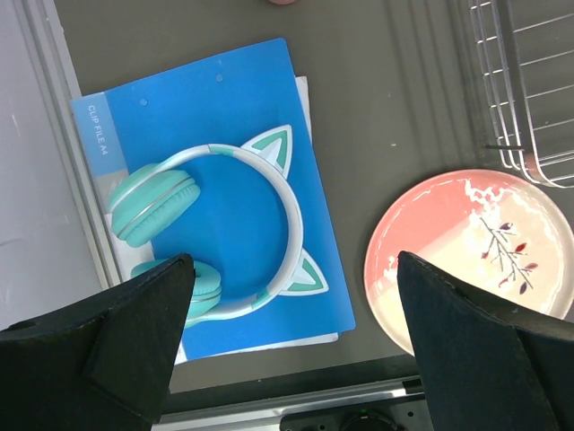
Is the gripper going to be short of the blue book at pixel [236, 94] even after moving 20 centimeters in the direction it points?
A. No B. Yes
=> B. Yes
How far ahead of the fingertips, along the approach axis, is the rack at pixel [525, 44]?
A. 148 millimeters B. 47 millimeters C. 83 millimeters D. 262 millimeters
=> D. 262 millimeters
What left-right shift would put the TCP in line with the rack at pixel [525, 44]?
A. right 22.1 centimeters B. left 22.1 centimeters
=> A. right 22.1 centimeters
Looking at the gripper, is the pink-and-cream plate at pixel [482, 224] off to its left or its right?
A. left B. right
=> B. right
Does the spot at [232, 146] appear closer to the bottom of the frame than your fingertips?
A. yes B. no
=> B. no
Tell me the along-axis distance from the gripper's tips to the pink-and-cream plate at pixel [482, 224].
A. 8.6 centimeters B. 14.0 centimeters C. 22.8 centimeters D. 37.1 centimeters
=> B. 14.0 centimeters
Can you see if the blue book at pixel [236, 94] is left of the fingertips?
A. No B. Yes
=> B. Yes
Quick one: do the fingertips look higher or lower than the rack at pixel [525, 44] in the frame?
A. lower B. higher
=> A. lower
